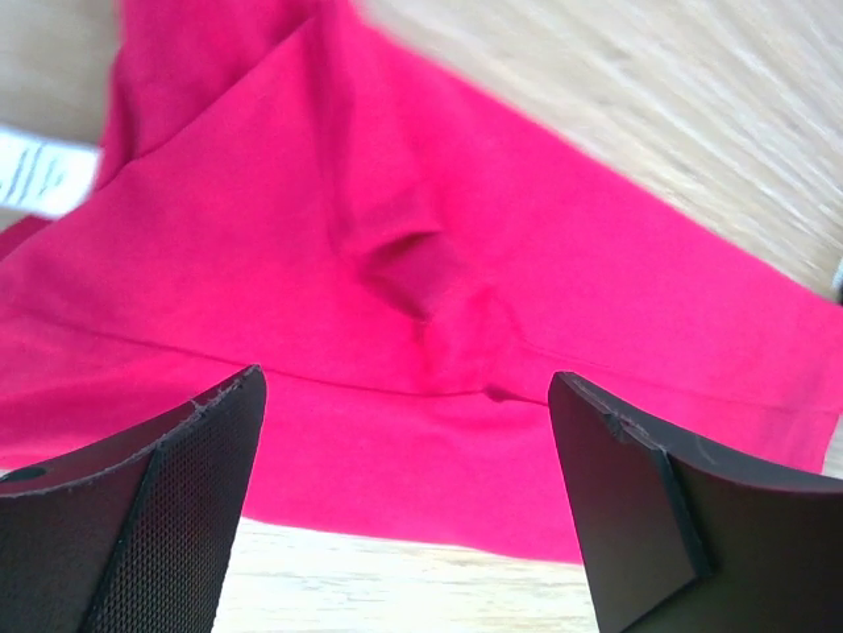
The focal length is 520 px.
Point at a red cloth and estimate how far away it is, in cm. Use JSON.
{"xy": [314, 207], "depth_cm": 22.4}
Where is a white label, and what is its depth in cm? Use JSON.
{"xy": [48, 174], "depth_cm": 17.2}
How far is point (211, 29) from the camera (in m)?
0.19
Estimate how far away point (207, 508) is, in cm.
10.7
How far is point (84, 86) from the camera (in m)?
0.19
